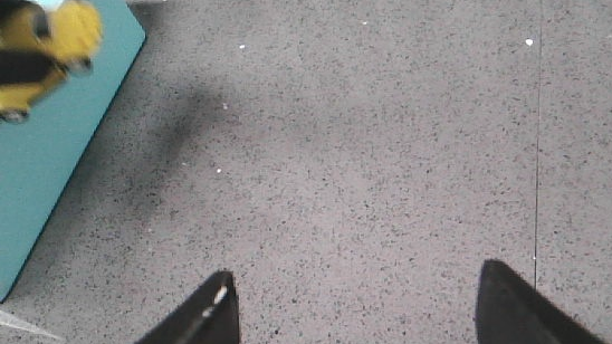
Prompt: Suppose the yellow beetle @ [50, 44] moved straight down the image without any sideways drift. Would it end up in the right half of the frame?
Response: no

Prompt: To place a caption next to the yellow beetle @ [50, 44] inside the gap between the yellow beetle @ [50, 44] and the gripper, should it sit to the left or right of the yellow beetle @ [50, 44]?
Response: right

